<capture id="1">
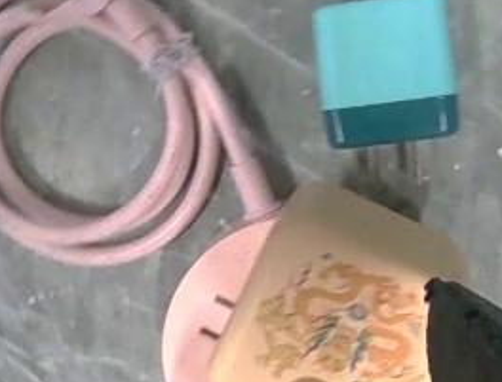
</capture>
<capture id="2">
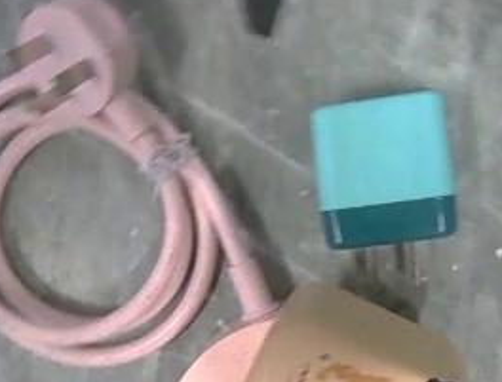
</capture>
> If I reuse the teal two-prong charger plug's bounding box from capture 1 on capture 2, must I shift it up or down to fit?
Down
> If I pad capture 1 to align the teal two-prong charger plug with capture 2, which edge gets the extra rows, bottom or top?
Top
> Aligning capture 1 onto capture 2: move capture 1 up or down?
Down
